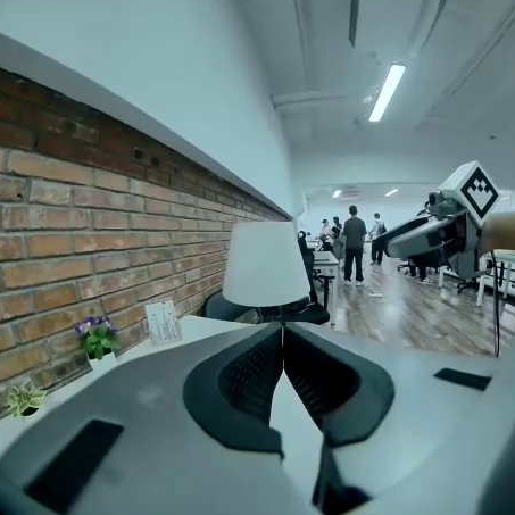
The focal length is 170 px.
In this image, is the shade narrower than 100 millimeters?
No
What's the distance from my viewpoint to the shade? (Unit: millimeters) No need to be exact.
337
